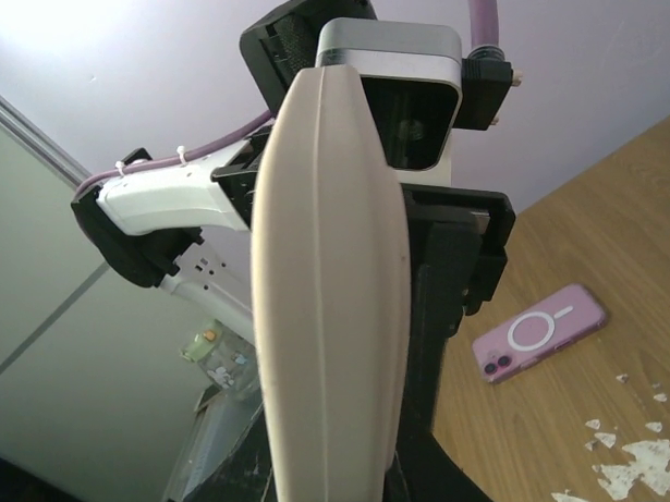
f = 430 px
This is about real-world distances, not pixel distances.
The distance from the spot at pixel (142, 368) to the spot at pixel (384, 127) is 107.4 cm.
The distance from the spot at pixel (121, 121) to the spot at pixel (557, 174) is 73.5 cm.
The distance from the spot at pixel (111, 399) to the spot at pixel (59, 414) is 17.0 cm.
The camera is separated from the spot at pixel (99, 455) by 119.1 cm.
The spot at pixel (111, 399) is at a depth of 108.7 cm.
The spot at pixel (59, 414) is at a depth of 111.9 cm.
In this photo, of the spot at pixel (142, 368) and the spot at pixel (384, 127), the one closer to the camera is the spot at pixel (384, 127).
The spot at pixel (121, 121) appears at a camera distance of 70.7 cm.
